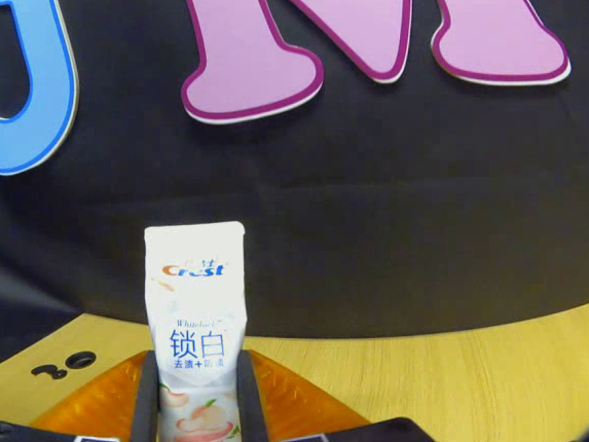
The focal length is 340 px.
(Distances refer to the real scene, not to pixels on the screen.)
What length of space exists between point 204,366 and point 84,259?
379mm

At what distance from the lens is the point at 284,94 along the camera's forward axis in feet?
0.823

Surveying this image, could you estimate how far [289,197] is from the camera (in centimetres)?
30.5

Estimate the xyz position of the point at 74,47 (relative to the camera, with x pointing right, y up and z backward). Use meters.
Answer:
(-0.204, 0.202, -0.234)

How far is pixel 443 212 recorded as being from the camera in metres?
0.295

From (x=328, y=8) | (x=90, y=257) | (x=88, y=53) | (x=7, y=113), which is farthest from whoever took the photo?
(x=90, y=257)

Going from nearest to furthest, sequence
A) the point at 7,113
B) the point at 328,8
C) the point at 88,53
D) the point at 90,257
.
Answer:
the point at 328,8
the point at 88,53
the point at 7,113
the point at 90,257

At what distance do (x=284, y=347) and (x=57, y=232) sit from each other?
36.7 cm

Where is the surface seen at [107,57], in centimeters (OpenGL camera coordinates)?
(-16.5, 18.0, -24.1)

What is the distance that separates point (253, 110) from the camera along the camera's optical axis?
0.260m

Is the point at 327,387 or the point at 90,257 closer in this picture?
the point at 327,387

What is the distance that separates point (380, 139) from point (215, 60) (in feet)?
0.510

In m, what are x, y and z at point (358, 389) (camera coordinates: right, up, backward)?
(0.088, -0.214, -0.335)

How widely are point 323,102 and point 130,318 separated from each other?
0.464 m

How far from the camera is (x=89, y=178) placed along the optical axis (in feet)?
1.032

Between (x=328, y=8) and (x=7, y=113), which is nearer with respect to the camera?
(x=328, y=8)

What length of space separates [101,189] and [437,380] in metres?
0.464

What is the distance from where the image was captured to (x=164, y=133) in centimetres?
28.0

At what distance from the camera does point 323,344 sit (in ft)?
1.394

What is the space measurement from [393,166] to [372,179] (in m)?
0.023

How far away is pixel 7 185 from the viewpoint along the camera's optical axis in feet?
1.088

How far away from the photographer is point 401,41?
0.720 feet

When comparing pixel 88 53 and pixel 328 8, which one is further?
pixel 88 53
